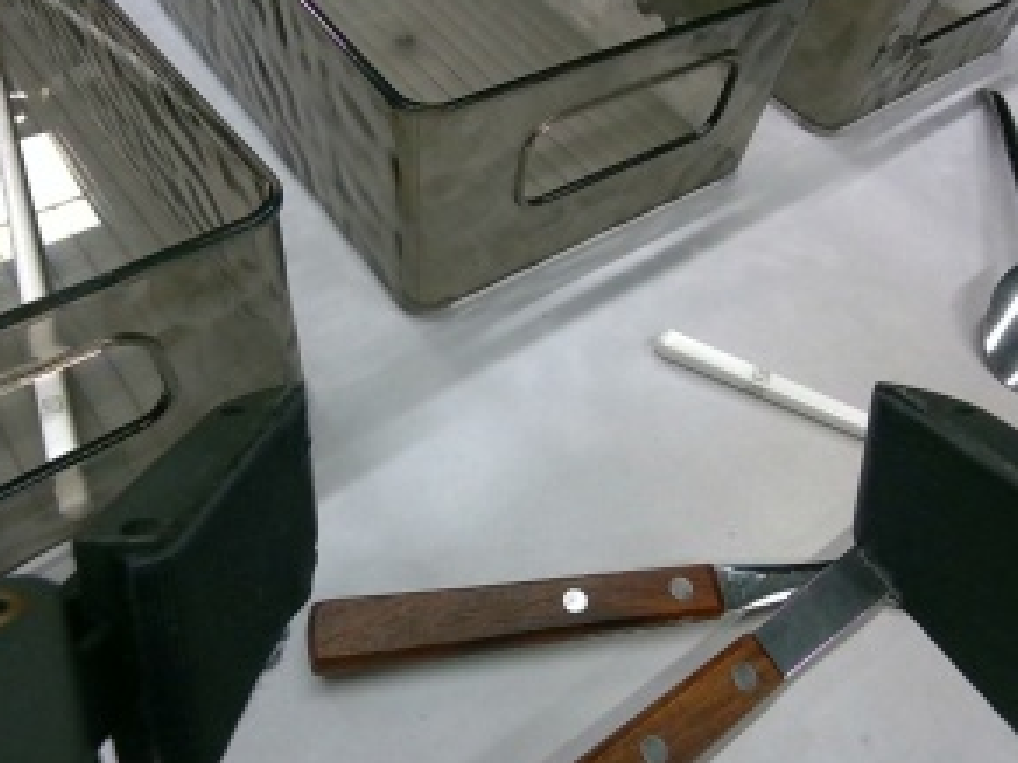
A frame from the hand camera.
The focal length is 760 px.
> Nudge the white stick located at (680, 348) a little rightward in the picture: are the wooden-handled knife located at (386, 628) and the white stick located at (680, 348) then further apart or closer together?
further apart
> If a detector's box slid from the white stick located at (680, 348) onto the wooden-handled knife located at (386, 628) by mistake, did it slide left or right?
left
